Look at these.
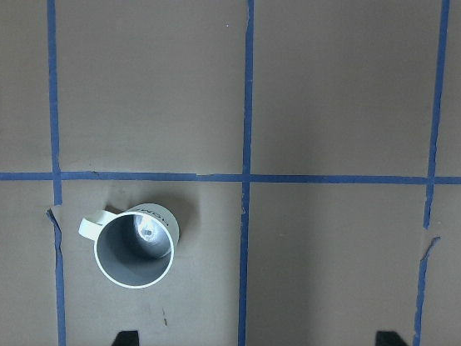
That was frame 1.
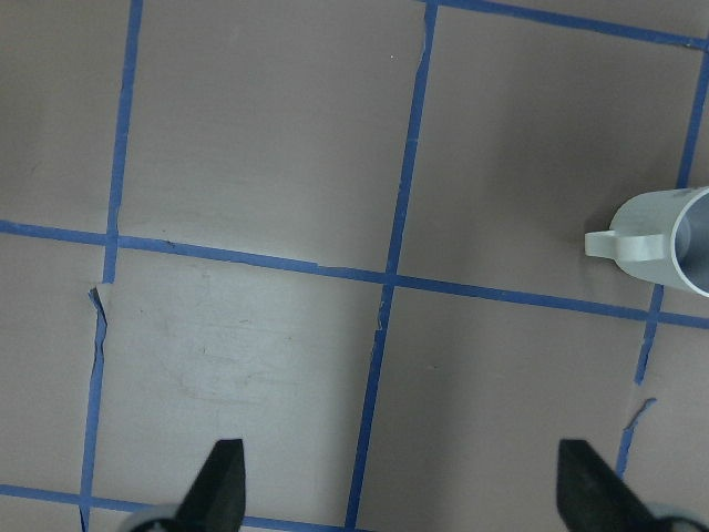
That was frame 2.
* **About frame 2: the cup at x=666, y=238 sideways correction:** Right 20.5 cm
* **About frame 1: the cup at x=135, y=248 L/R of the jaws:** Left
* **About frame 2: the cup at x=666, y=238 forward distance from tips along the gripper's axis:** 20.6 cm
